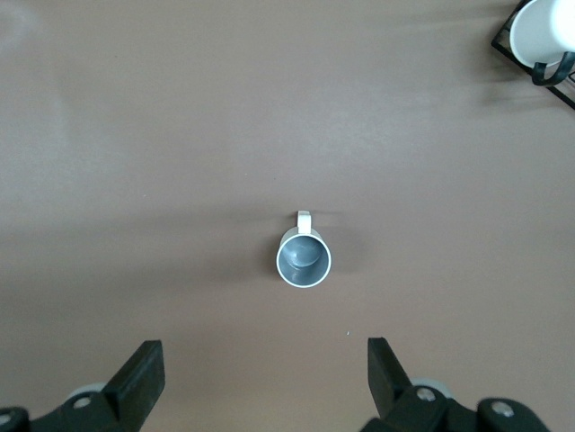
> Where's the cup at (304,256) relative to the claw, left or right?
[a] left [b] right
b
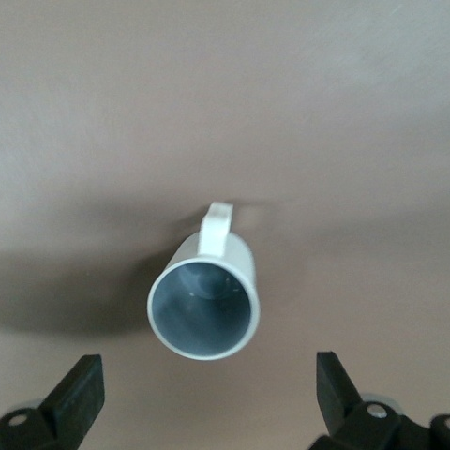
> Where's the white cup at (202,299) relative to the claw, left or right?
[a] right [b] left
b
